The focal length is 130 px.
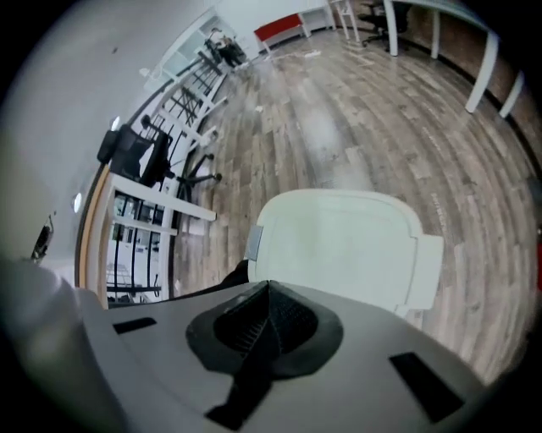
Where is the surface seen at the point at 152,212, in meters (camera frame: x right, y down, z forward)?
(-1.324, -0.080, 1.156)

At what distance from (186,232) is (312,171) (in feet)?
3.996

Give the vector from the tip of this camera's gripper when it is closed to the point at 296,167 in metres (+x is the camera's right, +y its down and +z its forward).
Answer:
(0.160, -0.347, 0.582)

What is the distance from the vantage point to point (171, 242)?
1.210 metres

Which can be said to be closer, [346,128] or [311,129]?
[346,128]

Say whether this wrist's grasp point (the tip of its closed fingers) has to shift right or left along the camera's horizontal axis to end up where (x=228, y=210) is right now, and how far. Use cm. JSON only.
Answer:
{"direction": "left", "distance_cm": 28.8}

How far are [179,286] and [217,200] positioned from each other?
0.950 meters

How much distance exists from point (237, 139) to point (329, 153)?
85.3 centimetres

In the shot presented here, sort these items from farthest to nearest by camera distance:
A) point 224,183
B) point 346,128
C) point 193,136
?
point 193,136
point 224,183
point 346,128

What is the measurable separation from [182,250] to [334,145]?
1.503 metres

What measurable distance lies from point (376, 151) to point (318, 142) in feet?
1.059

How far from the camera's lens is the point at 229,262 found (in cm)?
77.6

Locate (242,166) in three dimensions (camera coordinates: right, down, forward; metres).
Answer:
(-0.205, -0.407, 0.920)

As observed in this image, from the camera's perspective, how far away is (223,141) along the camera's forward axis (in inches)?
46.88

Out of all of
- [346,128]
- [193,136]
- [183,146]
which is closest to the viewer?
[346,128]

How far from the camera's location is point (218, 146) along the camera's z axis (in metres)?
1.216

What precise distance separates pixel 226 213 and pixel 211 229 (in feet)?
0.630

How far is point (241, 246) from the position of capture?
0.757m

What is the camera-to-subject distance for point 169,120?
39.92 inches

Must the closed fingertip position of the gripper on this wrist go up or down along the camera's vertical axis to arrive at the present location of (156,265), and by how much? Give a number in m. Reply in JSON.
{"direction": "down", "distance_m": 0.511}

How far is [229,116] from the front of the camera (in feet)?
4.321

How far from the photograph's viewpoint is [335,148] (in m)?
0.596

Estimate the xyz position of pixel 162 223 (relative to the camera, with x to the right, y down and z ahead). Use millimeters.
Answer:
(-1304, 48, 1289)

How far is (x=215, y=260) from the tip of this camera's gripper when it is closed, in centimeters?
86.2

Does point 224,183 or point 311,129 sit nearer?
point 311,129

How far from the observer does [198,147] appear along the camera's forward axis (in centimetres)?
152.1

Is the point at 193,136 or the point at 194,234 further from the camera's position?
the point at 193,136
